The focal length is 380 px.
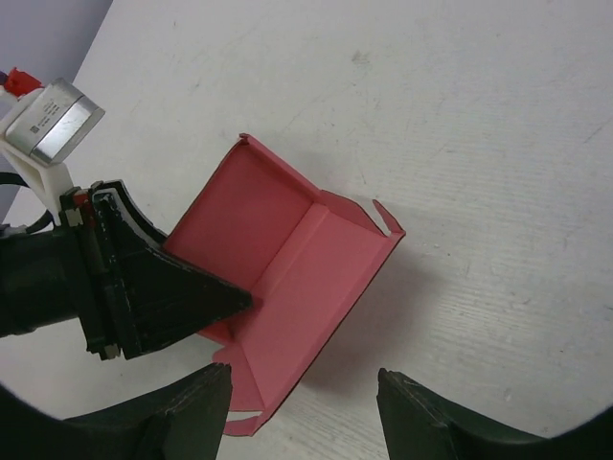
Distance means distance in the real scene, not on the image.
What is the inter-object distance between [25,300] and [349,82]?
0.876ft

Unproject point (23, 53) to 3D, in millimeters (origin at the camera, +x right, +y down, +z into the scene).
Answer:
(-424, -264, 562)

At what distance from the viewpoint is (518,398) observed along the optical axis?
192mm

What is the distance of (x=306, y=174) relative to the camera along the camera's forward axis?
11.78 inches

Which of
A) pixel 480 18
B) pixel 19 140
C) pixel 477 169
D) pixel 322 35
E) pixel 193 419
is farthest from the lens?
pixel 322 35

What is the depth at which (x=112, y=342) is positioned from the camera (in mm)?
215

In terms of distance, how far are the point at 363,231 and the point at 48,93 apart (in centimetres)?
17.8

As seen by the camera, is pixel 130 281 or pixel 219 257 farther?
pixel 219 257

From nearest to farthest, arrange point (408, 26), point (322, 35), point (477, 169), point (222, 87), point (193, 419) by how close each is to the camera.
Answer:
point (193, 419) < point (477, 169) < point (408, 26) < point (322, 35) < point (222, 87)

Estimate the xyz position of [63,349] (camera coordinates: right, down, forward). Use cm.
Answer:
(-24.4, 12.2, 37.7)

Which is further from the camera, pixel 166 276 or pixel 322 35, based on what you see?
pixel 322 35

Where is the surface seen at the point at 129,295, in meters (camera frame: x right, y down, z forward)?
(-0.104, 0.040, 0.222)

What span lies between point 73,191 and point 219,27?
300 mm

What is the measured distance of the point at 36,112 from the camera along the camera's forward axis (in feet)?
0.592

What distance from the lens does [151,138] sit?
414 millimetres

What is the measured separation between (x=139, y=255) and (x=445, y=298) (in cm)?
18.3

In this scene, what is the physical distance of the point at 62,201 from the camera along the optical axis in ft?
0.638

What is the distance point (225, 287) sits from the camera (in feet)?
0.810

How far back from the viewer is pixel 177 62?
1.431ft

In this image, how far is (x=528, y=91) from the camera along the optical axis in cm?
23.7

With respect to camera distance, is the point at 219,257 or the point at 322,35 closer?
the point at 219,257

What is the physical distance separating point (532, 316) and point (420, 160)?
118 millimetres

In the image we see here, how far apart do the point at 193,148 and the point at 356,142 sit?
0.573ft
